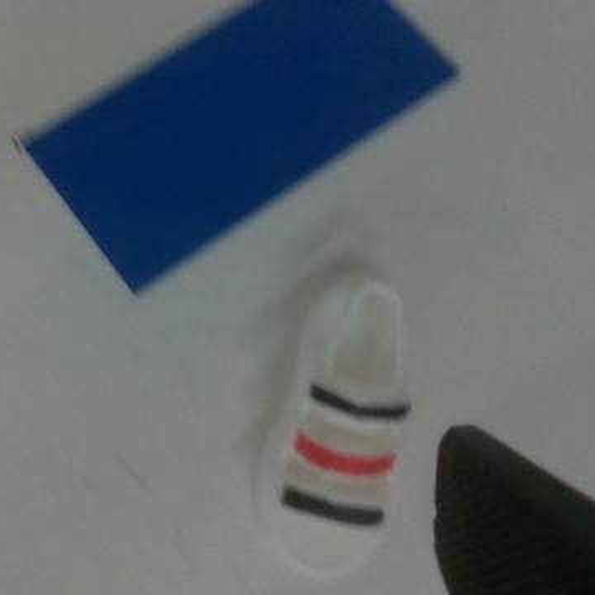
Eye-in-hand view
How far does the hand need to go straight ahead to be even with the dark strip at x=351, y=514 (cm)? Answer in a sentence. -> Along the gripper's pointing direction, the dark strip at x=351, y=514 lies ahead of the fingertips by 13.7 cm.
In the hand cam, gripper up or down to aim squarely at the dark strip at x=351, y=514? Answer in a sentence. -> Aiming the end effector at the dark strip at x=351, y=514 requires, in the camera image, a move down.
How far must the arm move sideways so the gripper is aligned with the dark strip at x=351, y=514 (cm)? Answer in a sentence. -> Taken left-right from the claw, the dark strip at x=351, y=514 is located 5.7 cm to the right.
